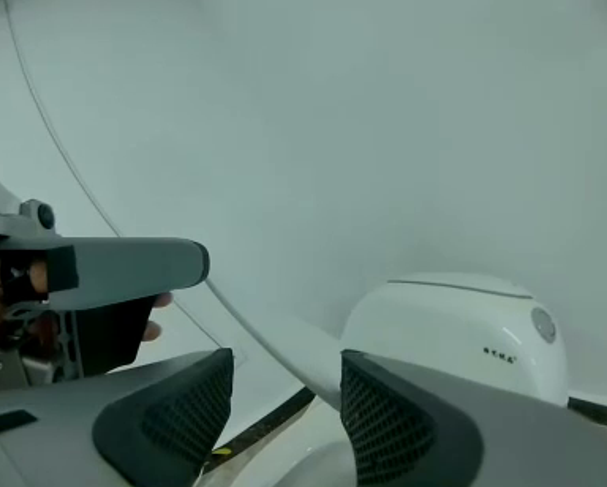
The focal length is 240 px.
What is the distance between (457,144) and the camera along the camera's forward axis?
1.403 ft

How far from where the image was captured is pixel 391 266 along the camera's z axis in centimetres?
80.9

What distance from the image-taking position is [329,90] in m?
0.607

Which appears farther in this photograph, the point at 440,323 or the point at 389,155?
the point at 389,155

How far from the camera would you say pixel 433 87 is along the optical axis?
0.394m

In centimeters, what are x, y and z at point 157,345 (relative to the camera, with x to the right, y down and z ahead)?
(-52.2, 37.9, 74.8)

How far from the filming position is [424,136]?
47.7 centimetres

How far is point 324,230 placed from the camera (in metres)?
1.052

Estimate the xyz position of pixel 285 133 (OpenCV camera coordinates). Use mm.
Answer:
(-70, -440, 894)

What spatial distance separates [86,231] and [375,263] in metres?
1.048

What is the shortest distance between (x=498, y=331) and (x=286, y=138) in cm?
90.4

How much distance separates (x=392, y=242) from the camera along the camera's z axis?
74.5 cm

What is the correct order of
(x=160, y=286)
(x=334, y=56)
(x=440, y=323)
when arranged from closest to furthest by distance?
(x=160, y=286)
(x=440, y=323)
(x=334, y=56)

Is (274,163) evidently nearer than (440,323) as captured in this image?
No

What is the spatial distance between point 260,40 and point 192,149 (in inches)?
19.37

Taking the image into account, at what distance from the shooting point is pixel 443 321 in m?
0.321

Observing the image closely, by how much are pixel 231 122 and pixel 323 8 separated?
569 millimetres
